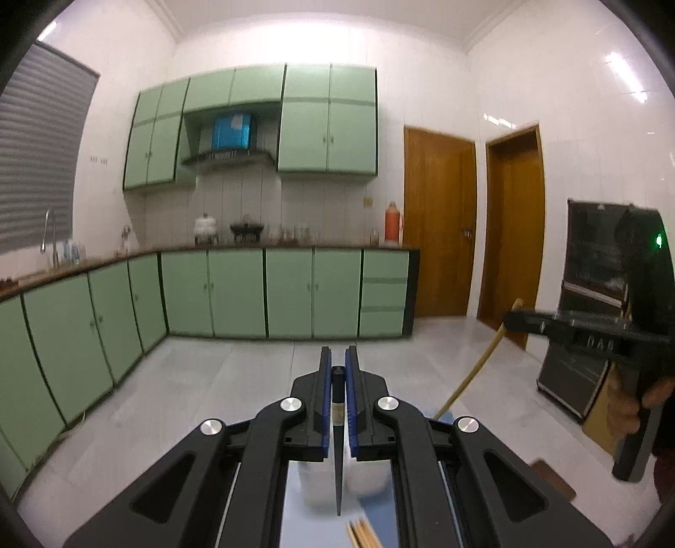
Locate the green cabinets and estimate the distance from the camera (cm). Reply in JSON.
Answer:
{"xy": [295, 291], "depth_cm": 195.6}

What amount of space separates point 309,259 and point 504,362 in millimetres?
1739

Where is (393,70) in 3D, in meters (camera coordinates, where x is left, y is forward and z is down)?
(-0.611, 2.036, -2.367)

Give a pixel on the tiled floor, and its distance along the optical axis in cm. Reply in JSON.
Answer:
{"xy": [236, 380], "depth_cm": 146.4}

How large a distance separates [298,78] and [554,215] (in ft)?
7.778

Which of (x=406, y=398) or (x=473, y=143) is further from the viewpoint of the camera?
(x=473, y=143)

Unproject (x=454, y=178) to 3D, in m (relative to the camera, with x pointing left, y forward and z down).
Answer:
(-1.250, 2.399, -1.160)

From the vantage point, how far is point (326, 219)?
2372 mm

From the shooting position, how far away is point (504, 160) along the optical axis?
2.151 m

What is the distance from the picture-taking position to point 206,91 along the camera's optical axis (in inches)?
61.11

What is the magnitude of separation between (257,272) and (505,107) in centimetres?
292.3

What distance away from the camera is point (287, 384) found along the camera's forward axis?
1.480 metres

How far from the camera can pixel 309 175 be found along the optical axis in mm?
2009

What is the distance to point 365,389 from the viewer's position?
0.297ft

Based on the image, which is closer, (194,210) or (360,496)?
(360,496)

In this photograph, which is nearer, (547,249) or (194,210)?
(547,249)

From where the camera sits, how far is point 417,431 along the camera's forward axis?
6.4cm

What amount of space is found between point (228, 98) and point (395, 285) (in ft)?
6.983

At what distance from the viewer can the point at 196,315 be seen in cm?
192.1
